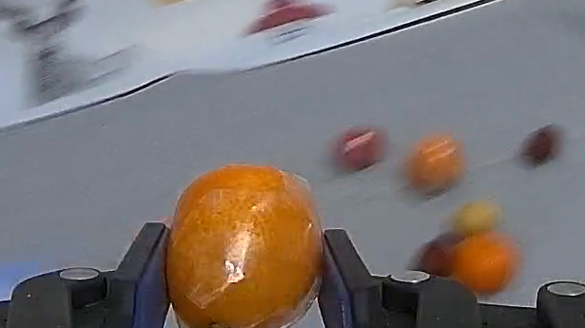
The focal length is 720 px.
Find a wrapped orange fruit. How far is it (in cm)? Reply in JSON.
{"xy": [243, 248], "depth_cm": 12.2}
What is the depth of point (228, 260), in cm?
12.1
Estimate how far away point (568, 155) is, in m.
0.463
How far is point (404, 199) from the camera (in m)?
0.472
